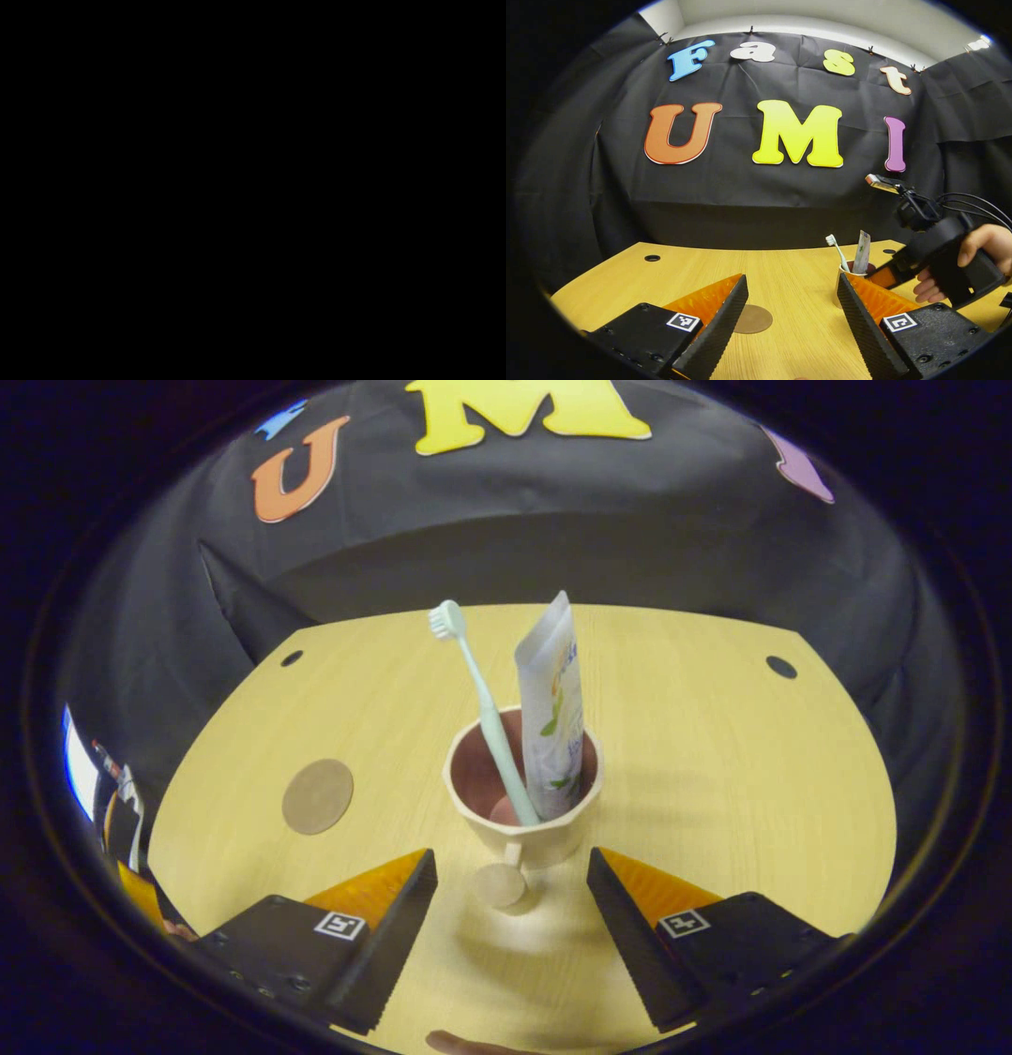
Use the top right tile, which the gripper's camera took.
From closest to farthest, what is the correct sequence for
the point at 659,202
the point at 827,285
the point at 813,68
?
1. the point at 827,285
2. the point at 659,202
3. the point at 813,68

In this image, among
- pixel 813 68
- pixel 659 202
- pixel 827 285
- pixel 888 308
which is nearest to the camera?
pixel 888 308

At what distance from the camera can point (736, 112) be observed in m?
0.637

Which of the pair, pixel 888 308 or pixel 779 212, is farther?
pixel 779 212

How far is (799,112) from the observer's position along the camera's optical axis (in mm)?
654

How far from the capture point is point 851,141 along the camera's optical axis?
65.7cm

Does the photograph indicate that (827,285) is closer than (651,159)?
Yes

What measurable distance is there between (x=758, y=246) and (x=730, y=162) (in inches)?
13.35

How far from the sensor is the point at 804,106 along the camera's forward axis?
25.89 inches

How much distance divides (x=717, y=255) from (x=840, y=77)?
100.1 cm

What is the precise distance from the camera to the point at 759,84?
652 mm

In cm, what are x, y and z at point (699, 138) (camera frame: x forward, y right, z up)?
(60.9, -21.2, 20.5)

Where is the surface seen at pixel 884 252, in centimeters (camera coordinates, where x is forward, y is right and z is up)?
(52.1, 44.4, -25.9)

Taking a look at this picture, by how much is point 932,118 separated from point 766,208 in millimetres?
1063

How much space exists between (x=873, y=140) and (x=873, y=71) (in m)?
0.526

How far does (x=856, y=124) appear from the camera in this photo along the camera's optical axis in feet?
2.164

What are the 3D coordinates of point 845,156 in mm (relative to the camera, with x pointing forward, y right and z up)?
(655, 328, 151)

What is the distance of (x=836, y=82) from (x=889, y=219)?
30.02 inches

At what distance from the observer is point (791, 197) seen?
630mm

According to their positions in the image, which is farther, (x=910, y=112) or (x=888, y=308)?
(x=910, y=112)

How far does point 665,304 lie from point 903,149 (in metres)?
1.022

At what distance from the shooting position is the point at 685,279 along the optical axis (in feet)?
1.199

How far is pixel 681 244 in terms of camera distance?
0.587 metres
